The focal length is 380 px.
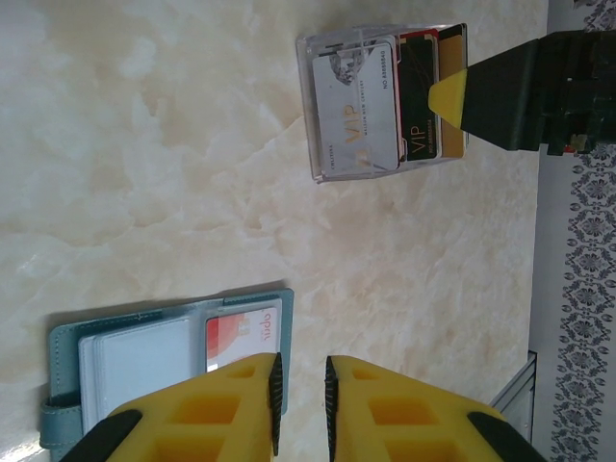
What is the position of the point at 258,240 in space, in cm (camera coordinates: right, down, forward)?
(-3.1, 0.4, 27.4)

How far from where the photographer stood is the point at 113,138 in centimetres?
20.4

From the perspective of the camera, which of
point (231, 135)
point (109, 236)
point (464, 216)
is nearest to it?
point (109, 236)

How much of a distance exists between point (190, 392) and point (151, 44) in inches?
8.07

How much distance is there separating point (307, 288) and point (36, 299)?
185 mm

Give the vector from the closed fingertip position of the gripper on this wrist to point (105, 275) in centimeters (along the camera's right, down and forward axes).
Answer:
(-11.1, -1.1, 11.7)

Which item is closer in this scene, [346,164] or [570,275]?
[346,164]

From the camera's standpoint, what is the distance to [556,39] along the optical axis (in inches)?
7.95

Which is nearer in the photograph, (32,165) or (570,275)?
(32,165)

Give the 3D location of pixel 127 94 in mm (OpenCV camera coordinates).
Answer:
(-95, -76, 206)

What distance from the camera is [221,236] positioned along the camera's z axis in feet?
0.83

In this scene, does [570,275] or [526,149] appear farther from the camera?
[570,275]

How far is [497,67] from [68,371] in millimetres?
290

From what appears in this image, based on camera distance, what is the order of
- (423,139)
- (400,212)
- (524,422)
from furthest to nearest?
1. (524,422)
2. (400,212)
3. (423,139)

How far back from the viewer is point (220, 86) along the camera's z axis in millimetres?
240

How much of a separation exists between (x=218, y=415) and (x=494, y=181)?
52.3 cm

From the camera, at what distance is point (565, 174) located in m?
0.60

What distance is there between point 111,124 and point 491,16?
45.5cm

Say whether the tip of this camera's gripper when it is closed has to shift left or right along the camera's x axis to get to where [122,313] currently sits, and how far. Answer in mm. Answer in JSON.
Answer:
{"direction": "left", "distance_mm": 105}

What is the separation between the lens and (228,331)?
25.5cm

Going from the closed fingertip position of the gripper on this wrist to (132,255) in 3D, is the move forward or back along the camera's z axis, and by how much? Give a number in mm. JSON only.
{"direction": "forward", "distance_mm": 125}

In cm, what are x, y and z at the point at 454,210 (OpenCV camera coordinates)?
(18.1, -2.8, 44.7)

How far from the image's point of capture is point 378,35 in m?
0.26

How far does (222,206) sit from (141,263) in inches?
2.45

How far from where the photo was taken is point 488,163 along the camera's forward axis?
19.17 inches

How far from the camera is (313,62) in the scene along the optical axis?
0.898 ft

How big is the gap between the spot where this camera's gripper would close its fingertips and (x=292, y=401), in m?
0.25
